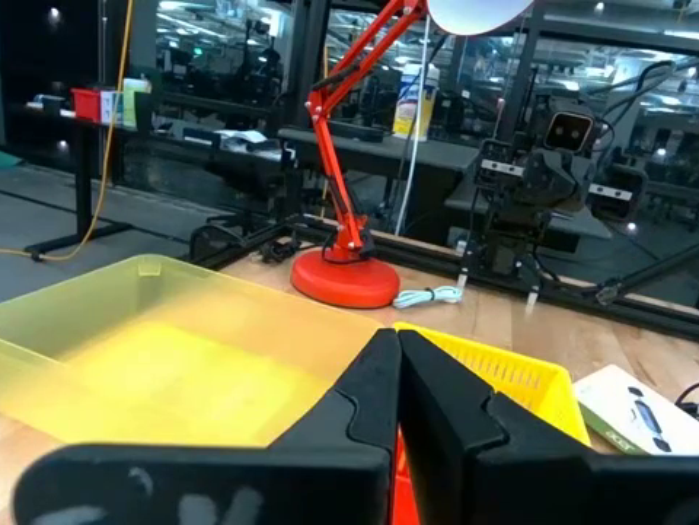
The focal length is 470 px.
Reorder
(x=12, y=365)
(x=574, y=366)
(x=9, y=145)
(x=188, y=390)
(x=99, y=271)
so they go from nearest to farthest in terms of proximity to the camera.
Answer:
(x=12, y=365)
(x=188, y=390)
(x=99, y=271)
(x=574, y=366)
(x=9, y=145)

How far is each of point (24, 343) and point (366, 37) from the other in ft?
1.643

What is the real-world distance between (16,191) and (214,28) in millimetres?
1929

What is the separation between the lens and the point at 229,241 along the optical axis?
0.683 metres

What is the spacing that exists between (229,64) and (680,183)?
10.516ft

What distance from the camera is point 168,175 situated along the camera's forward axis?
382.0 cm

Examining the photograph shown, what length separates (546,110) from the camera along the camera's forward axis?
590 millimetres

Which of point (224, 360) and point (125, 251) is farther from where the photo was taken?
point (125, 251)

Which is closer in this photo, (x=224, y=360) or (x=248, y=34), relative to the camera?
(x=224, y=360)

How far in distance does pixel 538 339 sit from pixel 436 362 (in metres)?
0.562

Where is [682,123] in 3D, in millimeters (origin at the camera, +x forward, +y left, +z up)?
(3012, -2107, 882)

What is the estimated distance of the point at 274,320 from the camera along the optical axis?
17.05 inches

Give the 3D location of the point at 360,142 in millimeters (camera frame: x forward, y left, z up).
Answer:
(1169, -25, 296)

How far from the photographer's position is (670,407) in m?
0.427

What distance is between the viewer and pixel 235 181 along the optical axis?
3169mm

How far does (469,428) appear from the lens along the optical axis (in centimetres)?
6.2

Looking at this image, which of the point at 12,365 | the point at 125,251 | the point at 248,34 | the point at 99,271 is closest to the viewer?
the point at 12,365

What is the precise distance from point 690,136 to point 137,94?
10.766 ft

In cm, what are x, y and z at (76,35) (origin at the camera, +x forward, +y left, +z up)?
(356.1, 209.9, 173.8)

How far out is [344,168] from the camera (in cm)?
113.4

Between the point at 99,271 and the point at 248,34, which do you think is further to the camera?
the point at 248,34

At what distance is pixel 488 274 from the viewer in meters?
0.742

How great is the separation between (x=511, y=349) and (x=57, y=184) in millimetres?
4224
